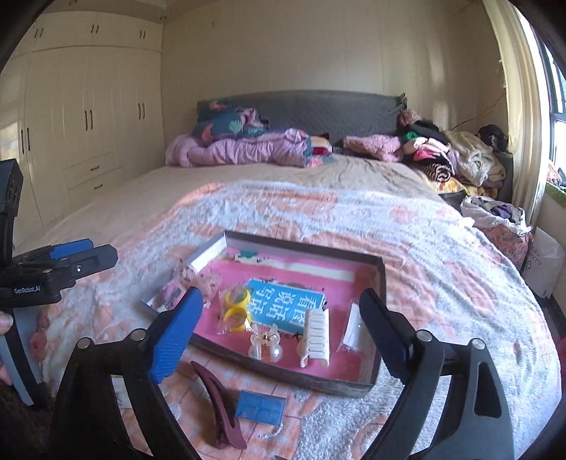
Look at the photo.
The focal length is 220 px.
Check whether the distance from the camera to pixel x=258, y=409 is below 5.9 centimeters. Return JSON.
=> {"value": false}
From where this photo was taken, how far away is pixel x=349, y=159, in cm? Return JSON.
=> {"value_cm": 141.8}
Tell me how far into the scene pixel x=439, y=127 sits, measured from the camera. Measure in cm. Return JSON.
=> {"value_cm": 140.9}
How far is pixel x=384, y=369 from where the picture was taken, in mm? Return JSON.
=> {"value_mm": 189}
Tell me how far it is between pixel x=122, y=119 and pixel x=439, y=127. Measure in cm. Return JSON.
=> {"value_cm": 329.5}
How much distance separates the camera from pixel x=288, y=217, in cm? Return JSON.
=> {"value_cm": 56.3}
